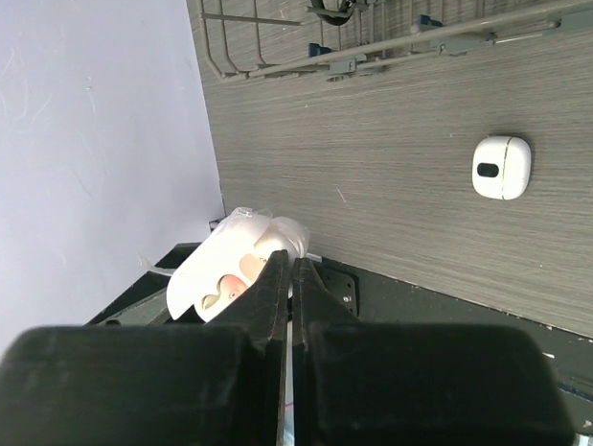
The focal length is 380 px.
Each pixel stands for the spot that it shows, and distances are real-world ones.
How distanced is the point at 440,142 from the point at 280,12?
0.273m

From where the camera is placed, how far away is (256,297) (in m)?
0.097

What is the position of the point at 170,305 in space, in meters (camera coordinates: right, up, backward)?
(-0.057, -0.037, -0.169)

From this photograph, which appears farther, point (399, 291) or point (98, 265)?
point (98, 265)

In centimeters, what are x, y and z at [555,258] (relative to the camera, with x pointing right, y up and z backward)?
(22.4, -3.1, -32.0)

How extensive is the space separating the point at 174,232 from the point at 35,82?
34.1 centimetres

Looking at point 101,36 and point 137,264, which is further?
point 137,264

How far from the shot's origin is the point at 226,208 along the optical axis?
737mm

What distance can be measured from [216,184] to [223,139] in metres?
0.159

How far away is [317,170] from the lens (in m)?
0.510

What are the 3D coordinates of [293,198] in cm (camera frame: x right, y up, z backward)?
(-0.4, 3.8, -56.7)

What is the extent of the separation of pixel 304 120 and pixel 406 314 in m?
0.282

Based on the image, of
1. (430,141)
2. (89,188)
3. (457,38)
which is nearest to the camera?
(457,38)

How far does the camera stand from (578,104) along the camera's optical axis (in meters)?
0.277

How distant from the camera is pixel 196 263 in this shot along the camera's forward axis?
0.513ft

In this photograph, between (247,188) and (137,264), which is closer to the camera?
(247,188)

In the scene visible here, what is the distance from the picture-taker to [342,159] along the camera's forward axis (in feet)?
1.546

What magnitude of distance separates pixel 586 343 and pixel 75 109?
2.439ft

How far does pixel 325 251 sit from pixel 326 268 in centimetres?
2.4

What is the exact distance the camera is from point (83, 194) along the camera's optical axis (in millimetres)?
645

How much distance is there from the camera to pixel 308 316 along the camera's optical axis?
0.085 metres

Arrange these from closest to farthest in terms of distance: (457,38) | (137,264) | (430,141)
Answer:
(457,38) → (430,141) → (137,264)

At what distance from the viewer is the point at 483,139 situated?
1.102 feet
